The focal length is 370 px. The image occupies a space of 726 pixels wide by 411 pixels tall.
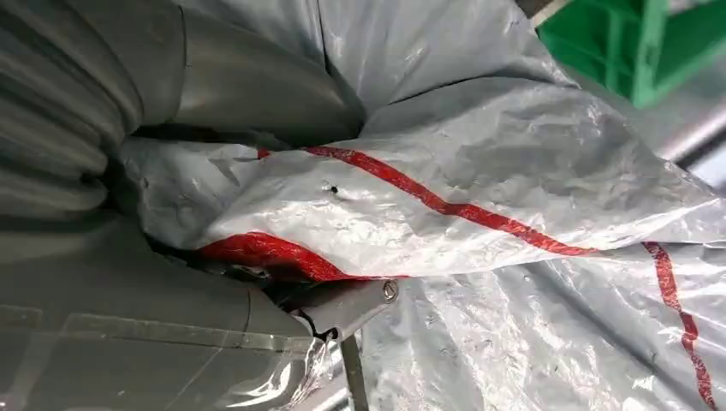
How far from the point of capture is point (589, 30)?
0.312 m

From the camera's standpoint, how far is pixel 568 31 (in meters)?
0.323

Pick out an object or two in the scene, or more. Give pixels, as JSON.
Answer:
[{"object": "crumpled parcel", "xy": [479, 206]}]
